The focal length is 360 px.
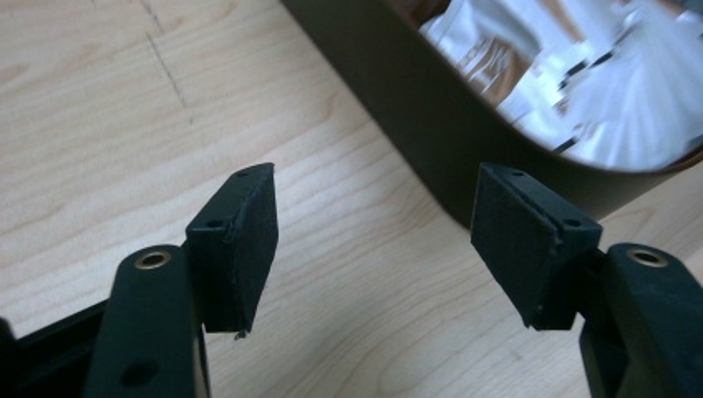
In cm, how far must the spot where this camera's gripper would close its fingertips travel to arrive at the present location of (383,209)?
5.0

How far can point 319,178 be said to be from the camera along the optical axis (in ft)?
0.546

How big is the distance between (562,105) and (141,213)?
0.601 feet

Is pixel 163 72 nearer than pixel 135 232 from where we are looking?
No

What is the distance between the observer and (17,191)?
0.155 m

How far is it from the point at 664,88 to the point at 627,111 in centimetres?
1.7

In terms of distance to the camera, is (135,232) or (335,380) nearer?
(335,380)

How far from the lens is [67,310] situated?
0.134 meters

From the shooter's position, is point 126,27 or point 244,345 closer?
point 244,345

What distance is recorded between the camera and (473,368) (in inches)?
5.24

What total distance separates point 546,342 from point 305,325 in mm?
94

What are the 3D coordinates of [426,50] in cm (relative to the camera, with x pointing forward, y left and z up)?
(12.5, -2.6, 5.2)

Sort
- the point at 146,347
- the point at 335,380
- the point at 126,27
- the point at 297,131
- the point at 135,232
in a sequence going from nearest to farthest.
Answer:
1. the point at 146,347
2. the point at 335,380
3. the point at 135,232
4. the point at 297,131
5. the point at 126,27

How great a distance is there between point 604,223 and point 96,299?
21.7 cm

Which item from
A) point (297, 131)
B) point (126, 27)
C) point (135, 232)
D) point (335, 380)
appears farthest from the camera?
point (126, 27)

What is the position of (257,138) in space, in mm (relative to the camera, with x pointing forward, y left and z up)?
(175, 46, 30)

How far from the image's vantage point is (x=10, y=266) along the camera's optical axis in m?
0.140

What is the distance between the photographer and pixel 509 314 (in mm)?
143

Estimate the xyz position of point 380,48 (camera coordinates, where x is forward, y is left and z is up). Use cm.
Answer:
(15.0, -1.2, 6.3)

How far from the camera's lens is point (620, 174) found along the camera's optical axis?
0.103 meters

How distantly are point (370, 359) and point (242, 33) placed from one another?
18.6cm

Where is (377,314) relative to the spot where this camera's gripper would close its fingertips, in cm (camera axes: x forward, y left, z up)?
(2.9, 0.0, -4.3)

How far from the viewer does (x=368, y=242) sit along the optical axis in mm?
154

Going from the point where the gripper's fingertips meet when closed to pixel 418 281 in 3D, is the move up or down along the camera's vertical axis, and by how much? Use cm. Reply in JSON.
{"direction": "down", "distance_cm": 3.2}

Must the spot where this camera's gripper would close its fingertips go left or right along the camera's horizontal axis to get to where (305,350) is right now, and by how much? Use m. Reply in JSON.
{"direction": "left", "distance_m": 0.027}

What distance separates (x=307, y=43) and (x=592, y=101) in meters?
0.147

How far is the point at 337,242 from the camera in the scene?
15.3 centimetres
